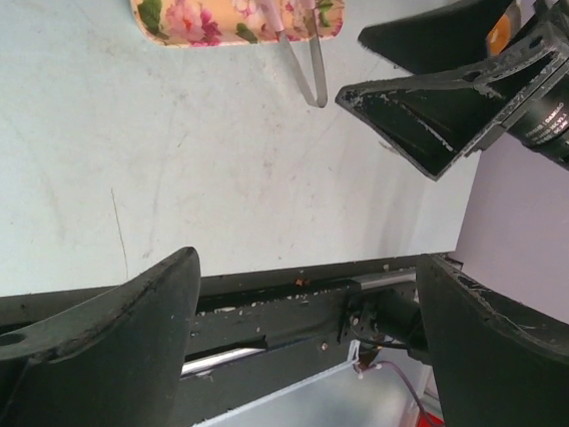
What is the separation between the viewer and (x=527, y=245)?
2.574 ft

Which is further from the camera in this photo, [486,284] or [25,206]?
[486,284]

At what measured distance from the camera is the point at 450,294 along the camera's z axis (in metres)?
0.111

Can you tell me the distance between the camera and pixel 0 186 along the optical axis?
0.863 ft

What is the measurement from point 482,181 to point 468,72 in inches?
27.23

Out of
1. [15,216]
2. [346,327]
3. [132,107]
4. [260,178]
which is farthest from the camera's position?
[346,327]

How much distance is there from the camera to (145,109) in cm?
31.3

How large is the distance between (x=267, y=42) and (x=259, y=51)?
2.0 cm

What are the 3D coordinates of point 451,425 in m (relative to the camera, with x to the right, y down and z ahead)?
(0.044, 0.056, 0.111)

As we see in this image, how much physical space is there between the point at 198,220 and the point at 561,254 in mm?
688

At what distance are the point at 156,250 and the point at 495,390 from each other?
0.995 ft

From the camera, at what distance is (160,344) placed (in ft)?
0.365

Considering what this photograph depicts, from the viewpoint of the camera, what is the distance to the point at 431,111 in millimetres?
243

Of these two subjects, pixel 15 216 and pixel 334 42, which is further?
pixel 334 42

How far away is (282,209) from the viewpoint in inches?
17.44

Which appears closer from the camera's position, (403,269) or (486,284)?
(403,269)

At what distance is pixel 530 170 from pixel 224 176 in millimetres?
658

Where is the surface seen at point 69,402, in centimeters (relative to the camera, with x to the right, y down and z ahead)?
(-3.5, 3.1, 7.2)

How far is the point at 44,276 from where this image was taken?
29.4 centimetres

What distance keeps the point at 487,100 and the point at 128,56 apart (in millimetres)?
229

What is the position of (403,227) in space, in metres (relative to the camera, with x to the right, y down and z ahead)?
(0.181, 0.021, 0.644)

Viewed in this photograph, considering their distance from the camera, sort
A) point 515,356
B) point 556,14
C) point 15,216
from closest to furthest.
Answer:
1. point 515,356
2. point 556,14
3. point 15,216

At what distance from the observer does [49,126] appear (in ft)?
0.896
